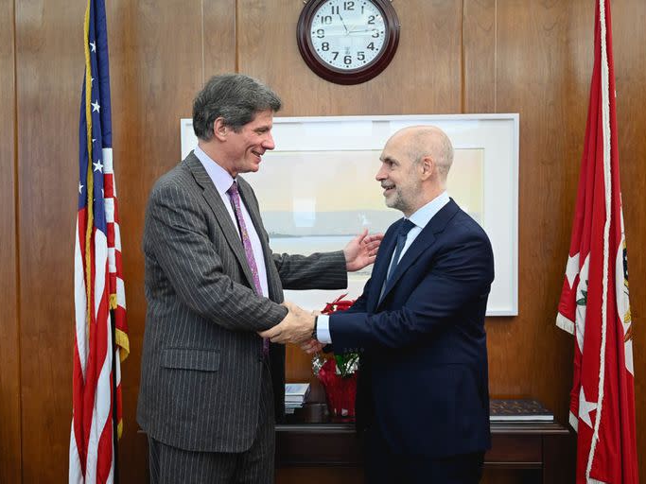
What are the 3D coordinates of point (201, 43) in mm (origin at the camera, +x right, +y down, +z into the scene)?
(-554, -906, 2853)

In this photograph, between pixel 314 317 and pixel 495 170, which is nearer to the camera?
pixel 314 317

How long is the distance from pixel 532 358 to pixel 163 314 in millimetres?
1750

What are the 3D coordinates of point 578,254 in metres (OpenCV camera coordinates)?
(1.06, 0.05, 2.59)

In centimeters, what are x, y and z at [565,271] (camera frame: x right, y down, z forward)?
(111, 14, 284)

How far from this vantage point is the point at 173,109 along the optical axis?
2.87 meters

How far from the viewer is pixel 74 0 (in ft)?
9.32

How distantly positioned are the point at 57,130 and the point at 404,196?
170 cm

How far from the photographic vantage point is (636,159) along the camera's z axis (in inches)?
111

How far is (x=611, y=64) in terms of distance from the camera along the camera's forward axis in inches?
94.8

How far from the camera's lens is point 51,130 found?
113 inches

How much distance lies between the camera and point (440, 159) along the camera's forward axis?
6.98 ft

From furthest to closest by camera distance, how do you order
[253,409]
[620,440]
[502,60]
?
[502,60]
[620,440]
[253,409]

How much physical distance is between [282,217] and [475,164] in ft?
3.03

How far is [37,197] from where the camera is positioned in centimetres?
289

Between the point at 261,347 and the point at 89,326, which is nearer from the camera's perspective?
the point at 261,347

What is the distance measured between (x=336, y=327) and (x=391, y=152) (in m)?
0.64

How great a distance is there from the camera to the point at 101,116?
247cm

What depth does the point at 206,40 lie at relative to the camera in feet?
9.36

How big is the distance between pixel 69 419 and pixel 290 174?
154 cm

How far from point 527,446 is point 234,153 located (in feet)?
5.43

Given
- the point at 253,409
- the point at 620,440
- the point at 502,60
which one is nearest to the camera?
the point at 253,409
